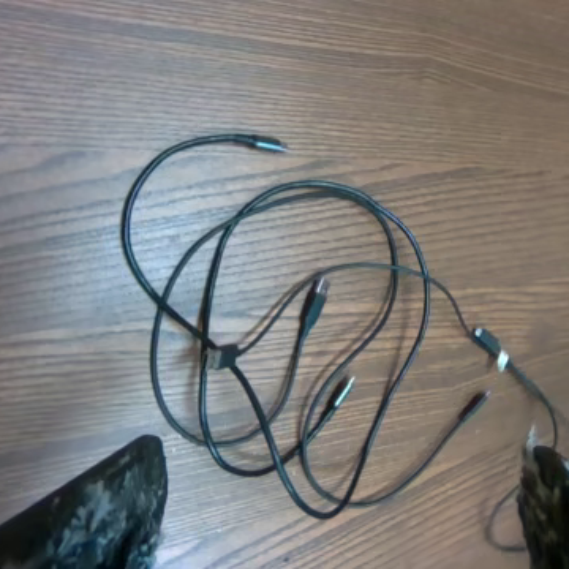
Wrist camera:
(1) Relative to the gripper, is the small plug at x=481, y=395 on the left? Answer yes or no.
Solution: No.
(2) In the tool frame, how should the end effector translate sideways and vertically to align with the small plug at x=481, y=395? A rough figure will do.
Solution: Right: 13 cm, down: 25 cm.
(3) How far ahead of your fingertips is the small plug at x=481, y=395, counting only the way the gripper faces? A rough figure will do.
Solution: 34 cm.
